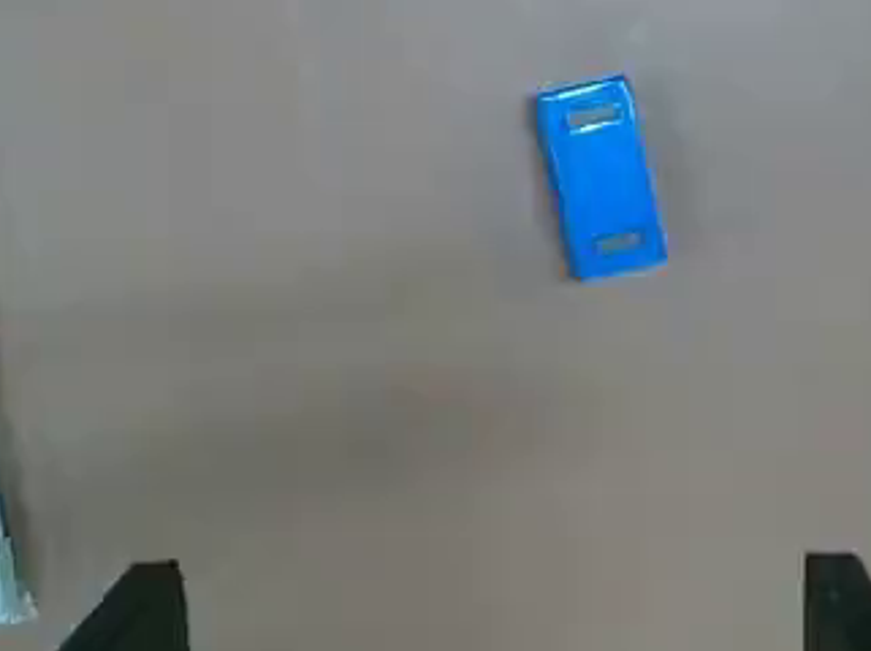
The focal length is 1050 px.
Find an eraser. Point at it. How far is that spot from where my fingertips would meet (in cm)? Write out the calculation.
Where the fingertips would meet: at (505, 562), depth ≈ 15.6 cm
Eraser: at (603, 177), depth ≈ 58.7 cm
Forward = object depth - fingertip depth = 58.7 - 15.6 = 43.1 cm
Right of the fingertips ≈ 3.1 cm
Down from the fingertips ≈ -6.4 cm
Total distance = sqrt(forward^2 + right^2 + down^2) = sqrt(43.1^2 + 3.1^2 + (-6.4)^2) = 43.7 cm
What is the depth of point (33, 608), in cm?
61.8
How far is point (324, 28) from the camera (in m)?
0.601
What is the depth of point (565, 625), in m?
0.639
